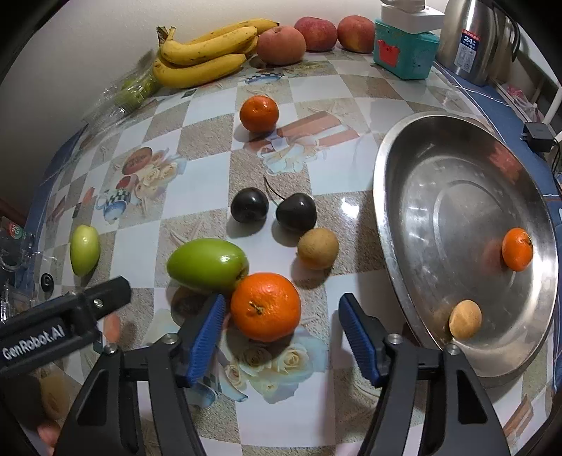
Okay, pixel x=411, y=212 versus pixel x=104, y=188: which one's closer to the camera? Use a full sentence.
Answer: Between pixel x=411, y=212 and pixel x=104, y=188, the one more in the foreground is pixel x=411, y=212.
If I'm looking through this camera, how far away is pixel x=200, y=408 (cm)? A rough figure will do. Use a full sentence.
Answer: The estimated depth of pixel x=200, y=408 from the camera is 12 cm.
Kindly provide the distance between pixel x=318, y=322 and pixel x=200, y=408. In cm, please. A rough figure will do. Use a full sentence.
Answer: Taking depth into account, pixel x=318, y=322 and pixel x=200, y=408 are 11 cm apart.
